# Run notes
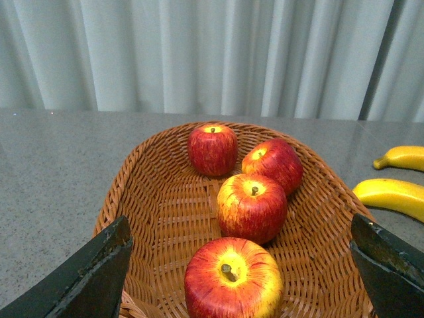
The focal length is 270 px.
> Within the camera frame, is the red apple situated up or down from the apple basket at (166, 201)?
Up
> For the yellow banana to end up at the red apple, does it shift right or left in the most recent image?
Left
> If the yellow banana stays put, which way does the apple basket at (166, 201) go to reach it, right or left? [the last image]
Right
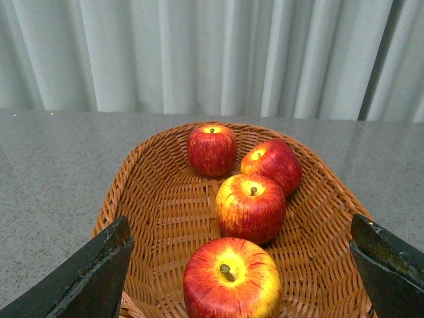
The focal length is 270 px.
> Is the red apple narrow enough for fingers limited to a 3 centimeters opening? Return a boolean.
False
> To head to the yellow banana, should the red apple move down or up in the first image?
Down
